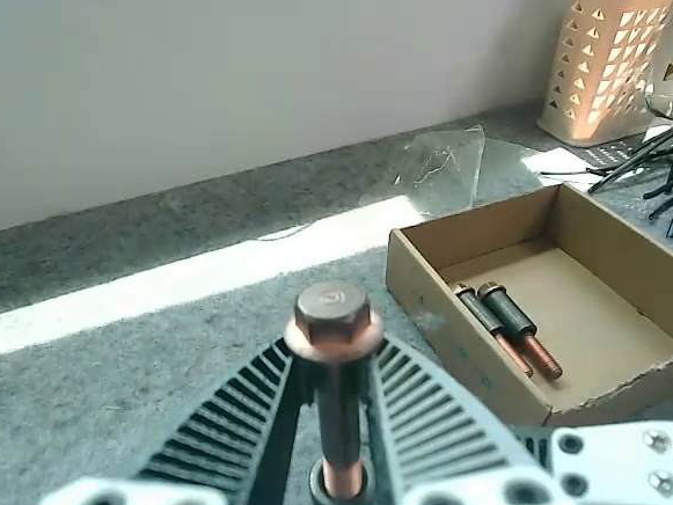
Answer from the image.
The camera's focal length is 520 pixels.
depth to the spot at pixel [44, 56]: 376 millimetres
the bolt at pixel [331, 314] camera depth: 101 millimetres
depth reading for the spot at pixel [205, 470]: 85 millimetres
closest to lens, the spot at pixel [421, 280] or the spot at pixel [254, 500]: the spot at pixel [254, 500]
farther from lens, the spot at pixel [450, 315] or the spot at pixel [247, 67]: the spot at pixel [247, 67]
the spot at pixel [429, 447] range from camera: 85 millimetres
